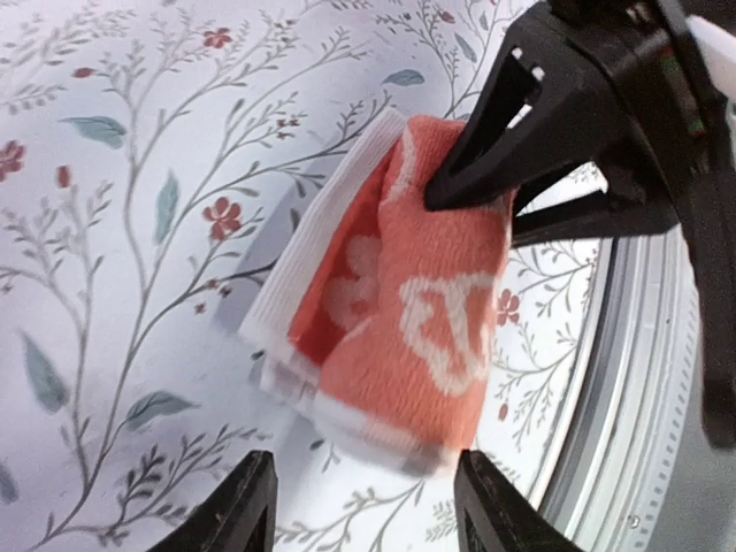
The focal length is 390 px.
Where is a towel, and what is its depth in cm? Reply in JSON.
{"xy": [349, 309], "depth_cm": 13.4}
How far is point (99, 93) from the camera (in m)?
0.124
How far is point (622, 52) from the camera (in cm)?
6.7
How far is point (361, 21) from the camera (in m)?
0.180
